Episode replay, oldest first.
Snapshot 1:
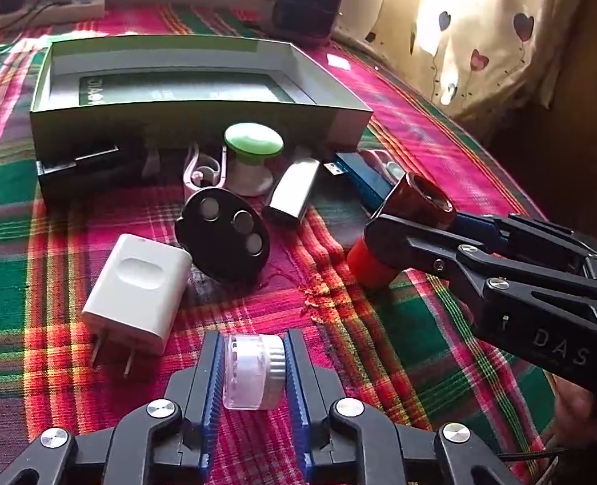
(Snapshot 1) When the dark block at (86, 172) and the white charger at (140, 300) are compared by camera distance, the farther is the dark block.
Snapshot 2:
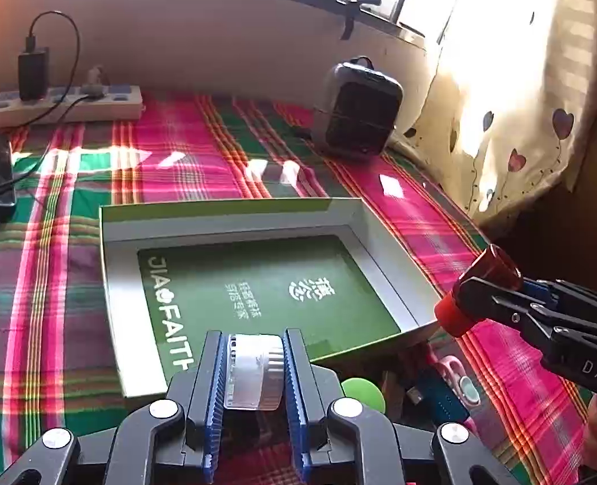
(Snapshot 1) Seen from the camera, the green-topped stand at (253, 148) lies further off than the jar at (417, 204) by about 4 centimeters.
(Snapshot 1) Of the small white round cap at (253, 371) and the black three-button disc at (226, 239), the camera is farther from the black three-button disc.
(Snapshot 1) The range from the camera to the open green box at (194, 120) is 20 centimeters.
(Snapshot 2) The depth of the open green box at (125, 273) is 23 centimeters.
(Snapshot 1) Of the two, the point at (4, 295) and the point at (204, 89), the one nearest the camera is the point at (4, 295).
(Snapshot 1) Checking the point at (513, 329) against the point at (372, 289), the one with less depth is the point at (513, 329).
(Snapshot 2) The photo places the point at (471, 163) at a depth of 64 centimeters.
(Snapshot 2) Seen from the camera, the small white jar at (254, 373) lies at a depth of 11 centimeters.
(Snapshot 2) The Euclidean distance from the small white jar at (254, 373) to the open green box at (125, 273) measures 16 centimeters.
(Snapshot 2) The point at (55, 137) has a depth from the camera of 33 centimeters.
